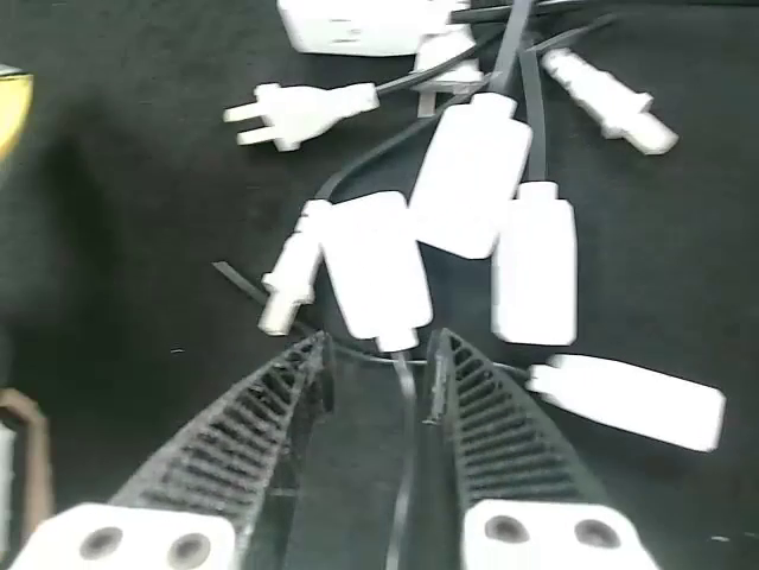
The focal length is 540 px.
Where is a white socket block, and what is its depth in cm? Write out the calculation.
Location: (374, 274)
Opposite edges: (356, 200), (398, 350)
Apparent span = √((398 − 356)² + (350 − 200)²) = 156 px
Actual span ≈ 5.5 cm
Depth = focal length × actual span / apparent span = 540 × 5.5 / 156 = 19.0 cm
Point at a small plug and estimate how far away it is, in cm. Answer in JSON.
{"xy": [606, 88], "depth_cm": 18.9}
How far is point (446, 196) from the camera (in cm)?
18.8
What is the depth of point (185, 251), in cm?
21.3
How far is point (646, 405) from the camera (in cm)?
17.4
